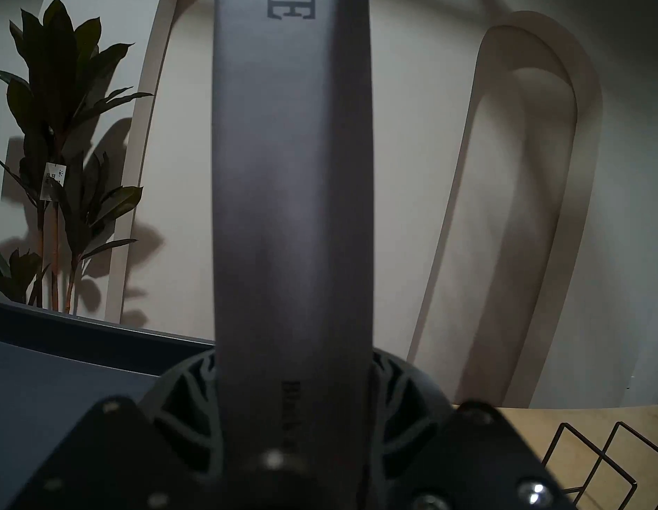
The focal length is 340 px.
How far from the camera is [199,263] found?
4.830ft

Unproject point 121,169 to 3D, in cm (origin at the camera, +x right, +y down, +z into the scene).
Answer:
(-76.8, -31.8, 115.9)

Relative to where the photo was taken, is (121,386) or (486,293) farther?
(486,293)

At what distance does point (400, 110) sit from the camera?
1.349m

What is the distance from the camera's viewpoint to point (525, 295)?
183.8 centimetres

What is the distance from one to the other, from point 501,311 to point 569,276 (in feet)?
1.237

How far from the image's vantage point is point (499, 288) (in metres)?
1.798

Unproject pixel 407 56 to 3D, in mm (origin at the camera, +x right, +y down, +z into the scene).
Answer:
(327, -796, 1319)

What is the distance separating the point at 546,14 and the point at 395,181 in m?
1.146

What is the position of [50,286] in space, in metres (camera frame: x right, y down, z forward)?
(-1.064, 0.125, 1.131)

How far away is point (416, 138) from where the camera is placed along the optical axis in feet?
4.531

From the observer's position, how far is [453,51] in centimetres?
135.3

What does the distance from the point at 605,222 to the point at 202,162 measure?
6.560ft

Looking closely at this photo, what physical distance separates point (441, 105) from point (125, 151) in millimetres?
1258

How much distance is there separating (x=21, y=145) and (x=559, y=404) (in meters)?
2.831

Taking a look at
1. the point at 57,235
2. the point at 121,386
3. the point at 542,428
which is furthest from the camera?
the point at 57,235

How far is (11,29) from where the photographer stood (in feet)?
2.419

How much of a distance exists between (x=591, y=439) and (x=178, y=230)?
1518 millimetres

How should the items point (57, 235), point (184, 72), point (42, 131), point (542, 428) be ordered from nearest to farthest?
point (542, 428)
point (42, 131)
point (57, 235)
point (184, 72)

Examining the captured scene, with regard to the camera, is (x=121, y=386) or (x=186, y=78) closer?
(x=121, y=386)

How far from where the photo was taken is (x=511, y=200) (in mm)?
1734

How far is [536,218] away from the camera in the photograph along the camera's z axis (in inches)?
70.14

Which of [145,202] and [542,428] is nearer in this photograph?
[542,428]
